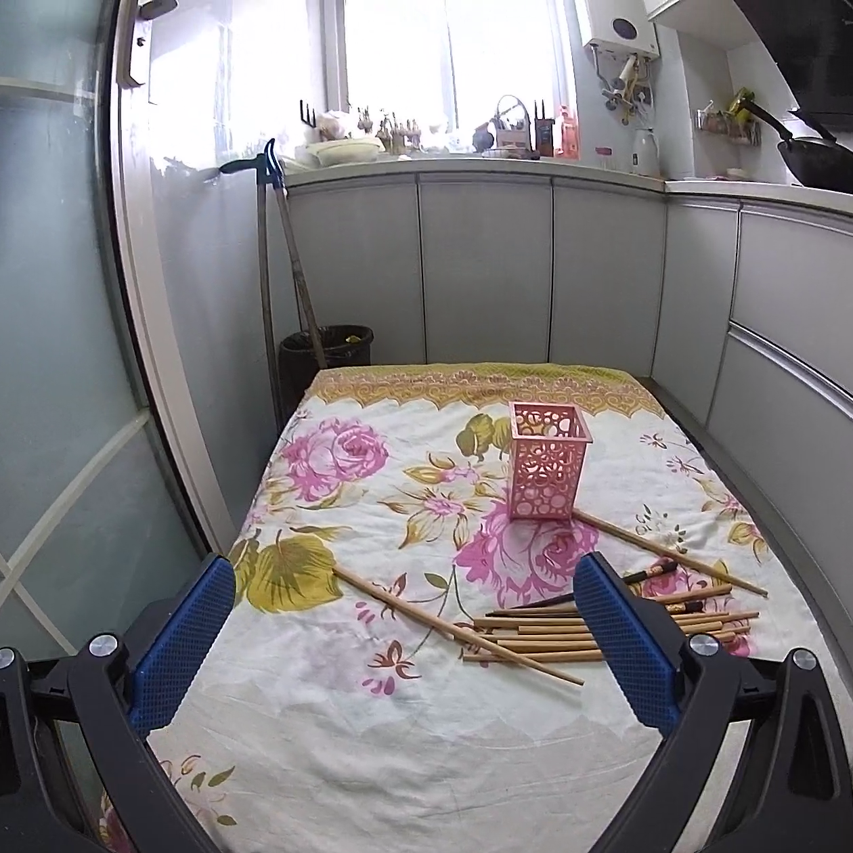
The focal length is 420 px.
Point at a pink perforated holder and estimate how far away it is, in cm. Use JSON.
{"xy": [551, 438], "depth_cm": 36.5}
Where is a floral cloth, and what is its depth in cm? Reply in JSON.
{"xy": [374, 753], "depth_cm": 21.9}
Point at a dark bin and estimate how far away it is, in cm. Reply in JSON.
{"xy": [292, 371], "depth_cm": 106.2}
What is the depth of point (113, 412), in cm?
35.4
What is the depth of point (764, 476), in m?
0.71
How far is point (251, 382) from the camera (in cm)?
93.0
